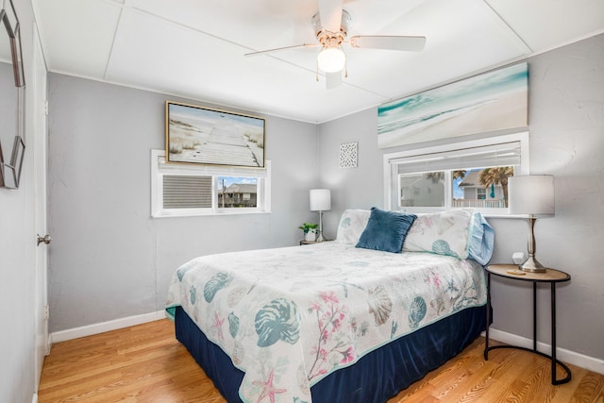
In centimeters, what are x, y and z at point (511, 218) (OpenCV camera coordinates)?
(176, 14, 254)

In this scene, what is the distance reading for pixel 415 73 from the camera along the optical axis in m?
2.72

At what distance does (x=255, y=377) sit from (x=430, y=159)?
2.69 metres

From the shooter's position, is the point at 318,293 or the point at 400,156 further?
the point at 400,156

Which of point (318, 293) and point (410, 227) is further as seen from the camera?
point (410, 227)

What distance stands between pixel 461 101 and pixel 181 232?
10.2 feet

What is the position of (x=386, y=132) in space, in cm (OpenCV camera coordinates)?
(97, -79, 349)

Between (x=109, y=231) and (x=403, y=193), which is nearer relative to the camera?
(x=109, y=231)

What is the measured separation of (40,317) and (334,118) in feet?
11.9

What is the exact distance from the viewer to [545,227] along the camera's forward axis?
235 cm

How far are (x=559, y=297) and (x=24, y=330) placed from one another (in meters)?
3.40

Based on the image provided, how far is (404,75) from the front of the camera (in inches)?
110

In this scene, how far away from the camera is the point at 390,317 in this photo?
1.80 m

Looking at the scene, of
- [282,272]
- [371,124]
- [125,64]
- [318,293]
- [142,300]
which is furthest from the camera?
[371,124]

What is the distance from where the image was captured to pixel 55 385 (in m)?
2.02

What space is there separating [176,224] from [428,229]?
256cm

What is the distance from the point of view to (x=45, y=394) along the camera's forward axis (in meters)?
1.91

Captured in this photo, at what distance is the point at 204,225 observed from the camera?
11.4 feet

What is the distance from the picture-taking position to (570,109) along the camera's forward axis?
2234mm

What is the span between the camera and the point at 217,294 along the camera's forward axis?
1.89 meters

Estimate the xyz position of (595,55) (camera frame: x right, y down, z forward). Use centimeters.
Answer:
(205, -102, 212)

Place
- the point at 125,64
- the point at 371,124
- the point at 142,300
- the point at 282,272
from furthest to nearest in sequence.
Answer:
the point at 371,124 → the point at 142,300 → the point at 125,64 → the point at 282,272

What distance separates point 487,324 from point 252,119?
10.4ft
